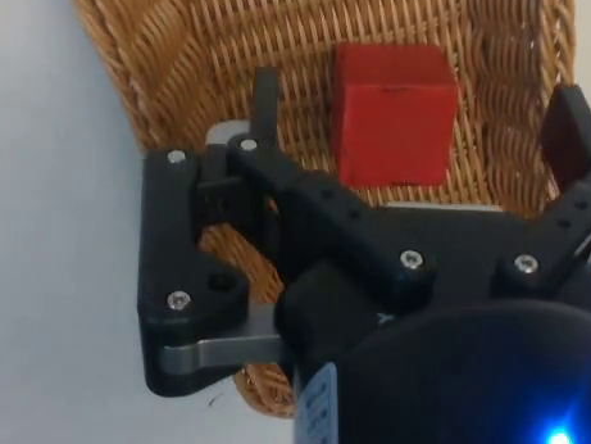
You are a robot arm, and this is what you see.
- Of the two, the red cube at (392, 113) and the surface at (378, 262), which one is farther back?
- The red cube at (392, 113)
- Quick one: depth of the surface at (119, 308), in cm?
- Approximately 47.9 cm
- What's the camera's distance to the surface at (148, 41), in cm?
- Approximately 33.1 cm
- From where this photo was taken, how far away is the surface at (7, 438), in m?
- Approximately 0.544 m
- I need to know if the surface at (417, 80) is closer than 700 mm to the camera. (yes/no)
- Yes
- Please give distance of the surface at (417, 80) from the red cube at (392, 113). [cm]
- Approximately 1.7 cm
